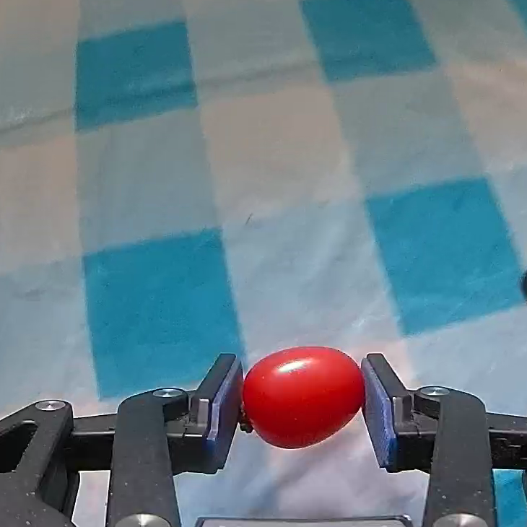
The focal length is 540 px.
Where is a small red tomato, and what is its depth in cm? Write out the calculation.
Pixel: (299, 393)
Edges: (288, 348), (319, 441)
Apparent span = √((319 - 288)² + (441 - 348)²) = 98 px
Real span ≈ 2.6 cm
Distance from the camera = focal length · real span / apparent span = 540 · 2.6 / 98 = 14.3 cm
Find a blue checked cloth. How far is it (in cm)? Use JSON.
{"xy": [180, 110], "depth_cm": 22.3}
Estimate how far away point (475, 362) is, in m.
0.188
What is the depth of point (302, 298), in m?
0.195
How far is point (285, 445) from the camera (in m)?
0.138
